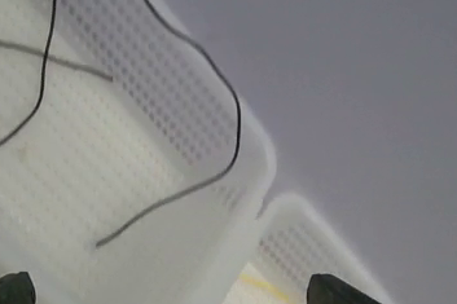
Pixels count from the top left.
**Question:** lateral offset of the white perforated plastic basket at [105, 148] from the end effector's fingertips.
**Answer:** left: 2.9 inches

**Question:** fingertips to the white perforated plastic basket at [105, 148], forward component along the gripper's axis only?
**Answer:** roughly 11.5 inches

